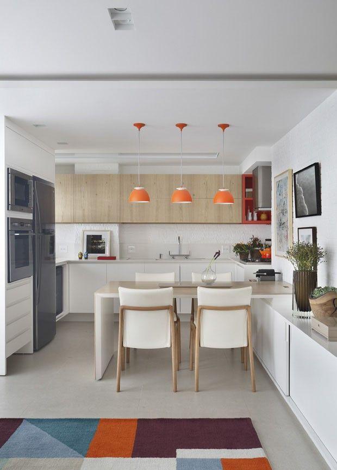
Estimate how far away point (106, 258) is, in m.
6.99
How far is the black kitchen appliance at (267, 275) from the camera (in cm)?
513.3
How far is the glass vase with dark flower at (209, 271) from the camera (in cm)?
451.6
